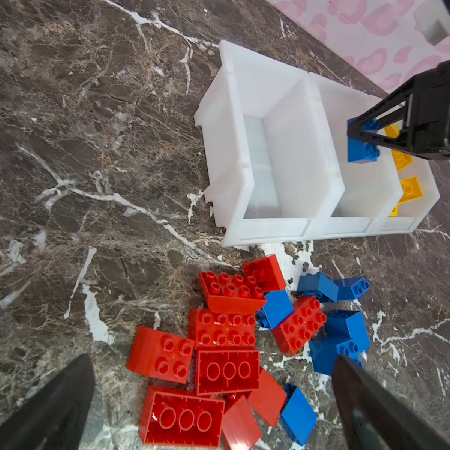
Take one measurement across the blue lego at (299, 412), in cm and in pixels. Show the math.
True size ≈ 3.6 cm
Edges: (281, 424), (310, 405)
Size in the image = sqrt((310 - 281)^2 + (424 - 405)^2) = 35 px
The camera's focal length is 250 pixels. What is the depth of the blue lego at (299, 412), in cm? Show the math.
Distance = focal length * true size / size in the image = 250 * 3.6 / 35 = 25.7 cm
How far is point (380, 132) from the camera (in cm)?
32.2
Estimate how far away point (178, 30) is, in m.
0.329
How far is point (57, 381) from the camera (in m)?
0.077
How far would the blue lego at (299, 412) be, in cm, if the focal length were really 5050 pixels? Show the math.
Distance = focal length * true size / size in the image = 5050 * 3.6 / 35 = 519.4 cm
